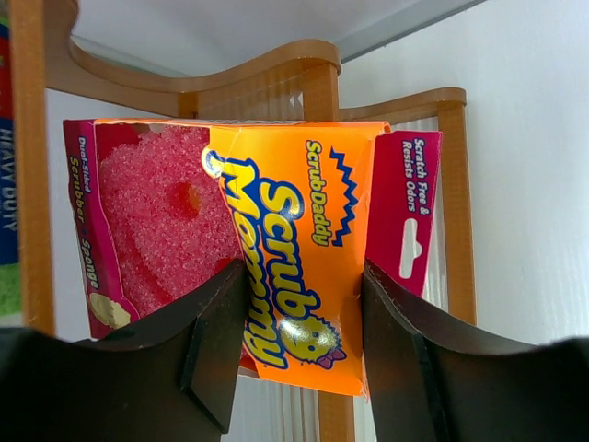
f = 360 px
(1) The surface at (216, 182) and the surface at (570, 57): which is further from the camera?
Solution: The surface at (570, 57).
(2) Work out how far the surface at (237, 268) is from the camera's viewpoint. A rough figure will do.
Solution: 13 cm.
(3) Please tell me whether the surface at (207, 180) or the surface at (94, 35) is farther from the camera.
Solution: The surface at (94, 35).
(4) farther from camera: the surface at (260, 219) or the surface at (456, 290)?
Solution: The surface at (456, 290).
